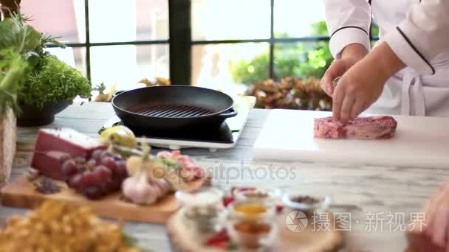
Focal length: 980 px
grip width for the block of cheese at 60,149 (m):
0.1
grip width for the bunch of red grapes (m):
0.1
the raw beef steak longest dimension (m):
0.2
